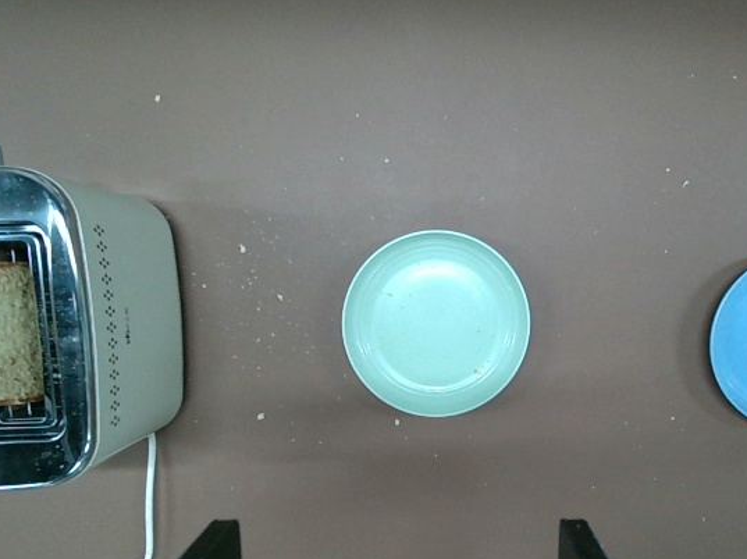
1. With 48 cm more along my pointing direction, would I still be short of the silver pop-up toaster near (95,248)? True or false?
False.
2. With 13 cm more along my pointing direction, would I still be short of the bread slice near (15,373)? True or false?
True.
3. Where's the silver pop-up toaster near (95,248) relative to the claw, left or right?
left
4. Before approaching the bread slice near (15,373), how far must I move horizontally and vertically to be lined up? (in centimeters) Positive means right and up.
(-30.6, 0.7)
